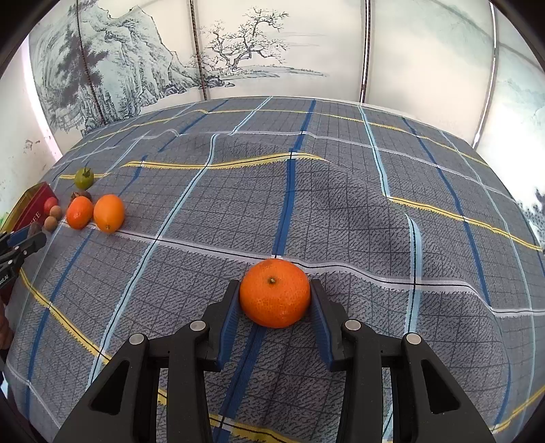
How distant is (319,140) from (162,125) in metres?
0.33

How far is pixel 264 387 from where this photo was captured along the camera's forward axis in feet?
0.29

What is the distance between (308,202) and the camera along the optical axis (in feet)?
0.58

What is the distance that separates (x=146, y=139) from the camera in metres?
0.32

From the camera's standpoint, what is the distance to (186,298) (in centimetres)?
12.8

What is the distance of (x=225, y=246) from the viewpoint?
0.507ft

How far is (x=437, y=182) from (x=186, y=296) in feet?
0.98

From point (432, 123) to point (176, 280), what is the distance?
777 mm

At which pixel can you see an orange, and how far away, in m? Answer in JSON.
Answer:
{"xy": [275, 292], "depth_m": 0.099}

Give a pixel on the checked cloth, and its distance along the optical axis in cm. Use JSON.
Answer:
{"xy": [341, 191], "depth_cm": 16.1}

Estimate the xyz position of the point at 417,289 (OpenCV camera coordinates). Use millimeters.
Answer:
(93, 38, 109)

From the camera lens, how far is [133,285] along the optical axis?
13.3 centimetres

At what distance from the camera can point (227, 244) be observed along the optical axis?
0.15 metres

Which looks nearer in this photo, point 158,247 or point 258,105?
point 158,247

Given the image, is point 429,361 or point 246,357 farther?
point 246,357

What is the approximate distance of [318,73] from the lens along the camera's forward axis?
0.46 meters

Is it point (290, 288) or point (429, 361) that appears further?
point (290, 288)

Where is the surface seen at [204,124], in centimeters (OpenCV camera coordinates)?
(-12.4, -19.1, 32.9)

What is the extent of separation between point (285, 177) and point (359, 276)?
113 millimetres
